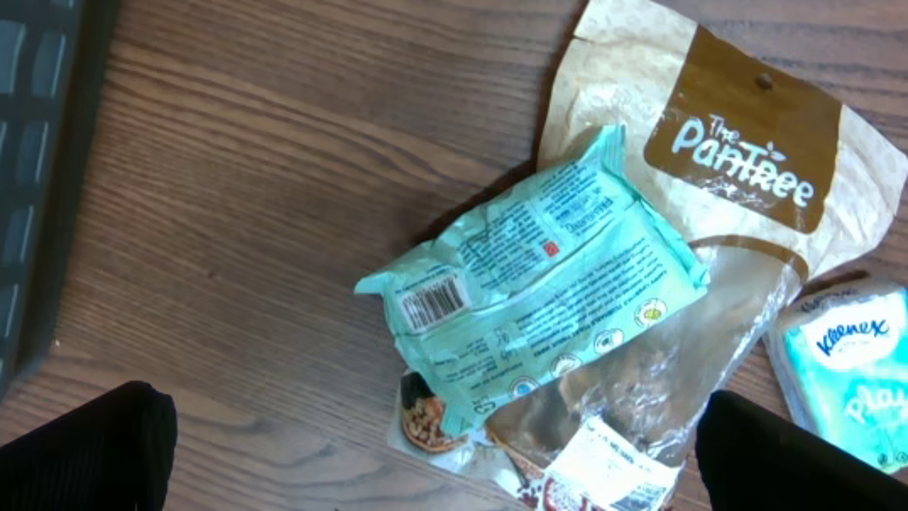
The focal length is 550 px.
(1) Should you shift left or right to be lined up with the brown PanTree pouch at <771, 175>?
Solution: right
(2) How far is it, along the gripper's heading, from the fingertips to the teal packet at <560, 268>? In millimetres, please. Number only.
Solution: 114
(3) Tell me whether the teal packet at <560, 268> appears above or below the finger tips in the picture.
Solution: Above.
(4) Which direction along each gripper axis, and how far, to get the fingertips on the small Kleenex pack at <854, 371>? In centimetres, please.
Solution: 17.4 right, 8.0 down and 10.2 forward
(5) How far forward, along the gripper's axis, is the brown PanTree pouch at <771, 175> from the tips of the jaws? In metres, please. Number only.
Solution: 0.121
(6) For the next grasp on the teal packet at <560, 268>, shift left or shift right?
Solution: right
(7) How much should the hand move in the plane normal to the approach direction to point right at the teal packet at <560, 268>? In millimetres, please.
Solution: 51 right and 38 down
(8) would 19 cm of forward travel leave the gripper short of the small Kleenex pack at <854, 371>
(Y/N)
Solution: N.
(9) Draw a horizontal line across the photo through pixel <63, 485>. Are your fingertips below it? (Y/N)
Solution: N.
